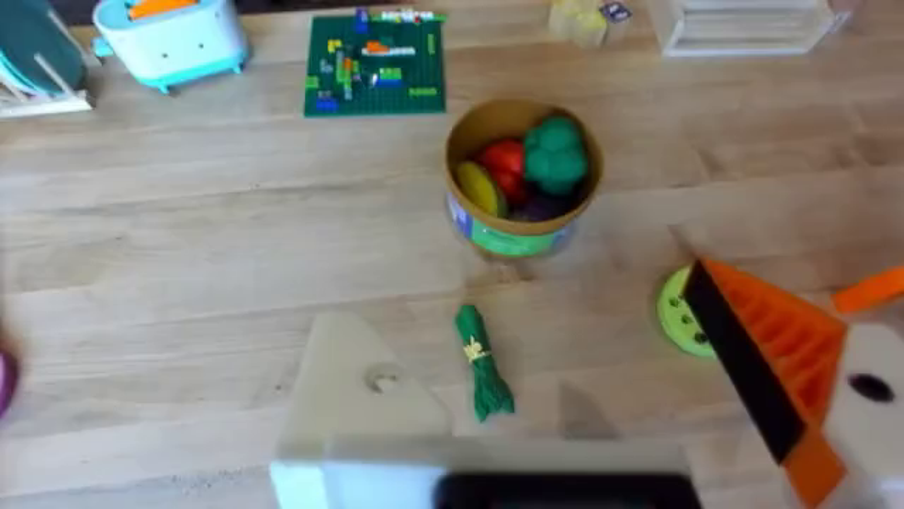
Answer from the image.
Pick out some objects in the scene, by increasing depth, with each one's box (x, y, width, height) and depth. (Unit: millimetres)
green string bundle: [455, 305, 59, 116]; 441 mm
green toy broccoli: [524, 116, 64, 81]; 454 mm
purple toy eggplant: [511, 192, 68, 30]; 476 mm
lime green round object: [657, 267, 59, 91]; 480 mm
red toy pepper: [477, 140, 51, 66]; 500 mm
cardboard canister: [445, 100, 158, 157]; 504 mm
white toy toaster: [93, 0, 156, 93]; 578 mm
green lego baseplate: [304, 16, 141, 101]; 633 mm

